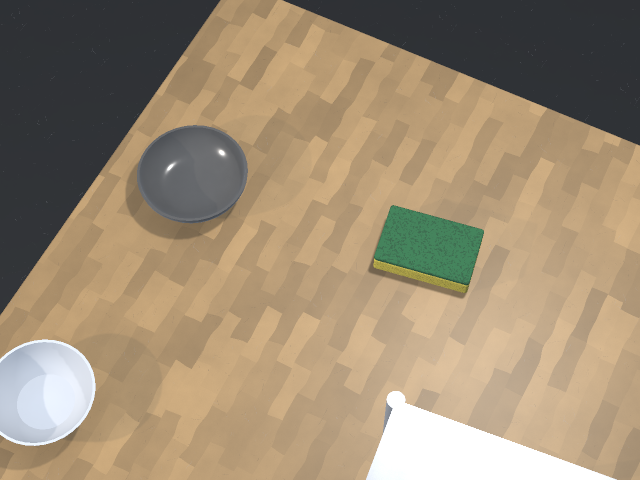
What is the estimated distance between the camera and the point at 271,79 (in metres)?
1.47

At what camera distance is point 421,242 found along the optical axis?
1.32 metres

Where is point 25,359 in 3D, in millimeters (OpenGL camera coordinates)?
(-322, -131, -1273)

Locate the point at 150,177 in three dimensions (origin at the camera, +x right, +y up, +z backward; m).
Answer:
(-0.201, 0.074, -1.383)

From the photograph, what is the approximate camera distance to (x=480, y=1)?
262.2 centimetres

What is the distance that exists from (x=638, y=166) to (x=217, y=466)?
2.014 feet

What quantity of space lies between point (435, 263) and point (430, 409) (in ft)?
0.54

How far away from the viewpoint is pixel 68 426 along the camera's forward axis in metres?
1.24

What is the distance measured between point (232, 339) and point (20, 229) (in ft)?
3.90

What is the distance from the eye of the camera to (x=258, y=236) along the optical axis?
1362 mm

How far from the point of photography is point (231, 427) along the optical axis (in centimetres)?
125.6

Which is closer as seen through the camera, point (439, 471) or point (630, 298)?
point (439, 471)

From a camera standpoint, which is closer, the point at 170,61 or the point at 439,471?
the point at 439,471

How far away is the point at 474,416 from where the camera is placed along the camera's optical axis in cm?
125.8

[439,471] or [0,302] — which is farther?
[0,302]

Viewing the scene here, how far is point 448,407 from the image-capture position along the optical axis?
1263mm

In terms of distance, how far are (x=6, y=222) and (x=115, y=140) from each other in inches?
11.22
